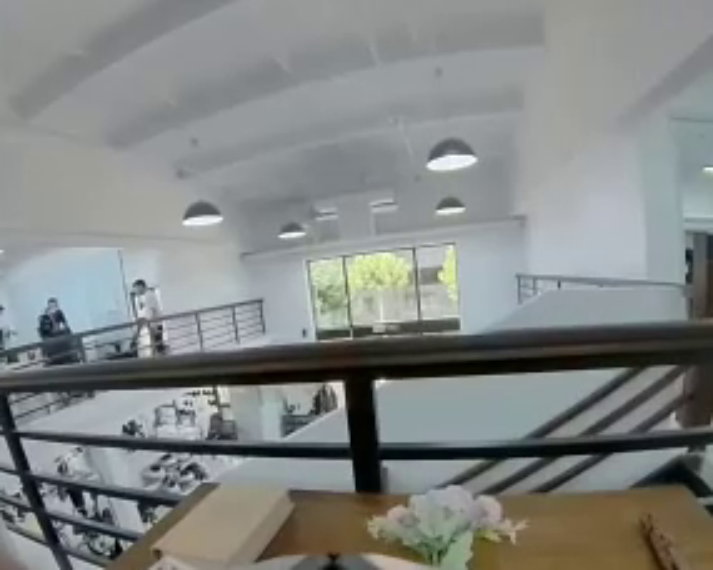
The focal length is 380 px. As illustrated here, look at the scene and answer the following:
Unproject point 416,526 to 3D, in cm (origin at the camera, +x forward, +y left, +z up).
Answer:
(47.7, -9.2, -34.9)

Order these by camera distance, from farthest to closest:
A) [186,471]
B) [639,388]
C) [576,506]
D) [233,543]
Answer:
1. [186,471]
2. [639,388]
3. [576,506]
4. [233,543]

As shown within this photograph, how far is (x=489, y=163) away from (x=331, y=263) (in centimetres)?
311.0

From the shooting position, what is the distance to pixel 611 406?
73.85 inches

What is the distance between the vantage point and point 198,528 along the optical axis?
50.7 centimetres

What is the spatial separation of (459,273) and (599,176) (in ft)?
10.26

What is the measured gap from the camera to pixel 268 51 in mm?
3865

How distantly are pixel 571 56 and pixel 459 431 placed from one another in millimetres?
3464

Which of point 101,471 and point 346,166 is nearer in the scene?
point 101,471

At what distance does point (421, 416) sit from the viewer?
6.690ft

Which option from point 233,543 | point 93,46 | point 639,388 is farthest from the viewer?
point 93,46

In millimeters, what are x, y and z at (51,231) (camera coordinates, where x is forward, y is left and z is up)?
(4375, 4105, 907)

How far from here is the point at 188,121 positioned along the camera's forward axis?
15.040 ft

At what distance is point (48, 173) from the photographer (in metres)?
4.29

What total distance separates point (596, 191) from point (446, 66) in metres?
2.20

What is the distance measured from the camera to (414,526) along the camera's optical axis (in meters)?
0.48

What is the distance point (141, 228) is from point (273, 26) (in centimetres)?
374.2

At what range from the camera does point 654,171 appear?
2.63 m

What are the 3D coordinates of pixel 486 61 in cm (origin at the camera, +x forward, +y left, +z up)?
(413.9, -148.3, 263.0)

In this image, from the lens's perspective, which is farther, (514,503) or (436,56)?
(436,56)

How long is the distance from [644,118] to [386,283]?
14.373ft

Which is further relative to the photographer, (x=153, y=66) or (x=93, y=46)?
(x=153, y=66)

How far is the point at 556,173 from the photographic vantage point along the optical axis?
4.41m
